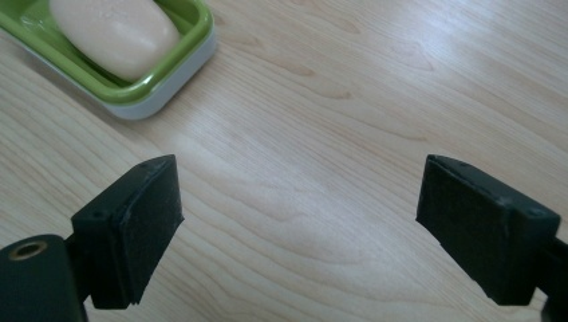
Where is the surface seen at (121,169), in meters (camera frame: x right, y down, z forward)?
(-0.106, 0.006, 0.190)

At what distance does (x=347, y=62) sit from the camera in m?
0.230

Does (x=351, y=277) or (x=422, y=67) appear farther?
(x=422, y=67)

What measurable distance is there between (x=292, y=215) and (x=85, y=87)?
0.148 meters

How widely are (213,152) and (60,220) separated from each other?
0.101 meters

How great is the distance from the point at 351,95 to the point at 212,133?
4.22 inches

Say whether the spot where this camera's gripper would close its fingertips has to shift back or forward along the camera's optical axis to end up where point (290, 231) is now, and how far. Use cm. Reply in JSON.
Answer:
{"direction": "forward", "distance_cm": 7.4}

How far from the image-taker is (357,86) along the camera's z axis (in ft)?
0.734

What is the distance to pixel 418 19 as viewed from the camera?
0.250 m

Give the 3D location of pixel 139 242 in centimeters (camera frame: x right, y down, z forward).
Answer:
(-3.5, 2.0, 7.1)

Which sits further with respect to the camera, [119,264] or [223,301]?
[223,301]

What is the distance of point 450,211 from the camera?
0.083 m

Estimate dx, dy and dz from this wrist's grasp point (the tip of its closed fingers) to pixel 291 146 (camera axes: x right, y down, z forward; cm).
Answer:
(-0.3, -1.6, 9.2)

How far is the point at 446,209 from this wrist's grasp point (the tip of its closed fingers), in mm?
48

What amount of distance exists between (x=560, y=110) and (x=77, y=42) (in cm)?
35.8

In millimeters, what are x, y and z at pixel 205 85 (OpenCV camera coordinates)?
(-57, -55, 214)

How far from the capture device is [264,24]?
0.769ft

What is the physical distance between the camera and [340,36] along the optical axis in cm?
23.7

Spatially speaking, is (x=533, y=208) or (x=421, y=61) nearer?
(x=533, y=208)

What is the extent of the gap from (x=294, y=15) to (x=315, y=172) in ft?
0.442

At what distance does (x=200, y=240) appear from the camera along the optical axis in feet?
0.592

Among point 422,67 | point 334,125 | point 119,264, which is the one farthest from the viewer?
point 422,67

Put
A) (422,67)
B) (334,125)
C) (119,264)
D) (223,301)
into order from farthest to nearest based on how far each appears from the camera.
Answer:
1. (422,67)
2. (334,125)
3. (223,301)
4. (119,264)

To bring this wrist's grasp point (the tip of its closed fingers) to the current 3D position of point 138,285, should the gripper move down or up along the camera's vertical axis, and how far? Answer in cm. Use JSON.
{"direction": "down", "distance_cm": 2.4}

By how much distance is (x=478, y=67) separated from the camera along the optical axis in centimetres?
24.0

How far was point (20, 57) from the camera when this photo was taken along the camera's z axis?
0.687ft
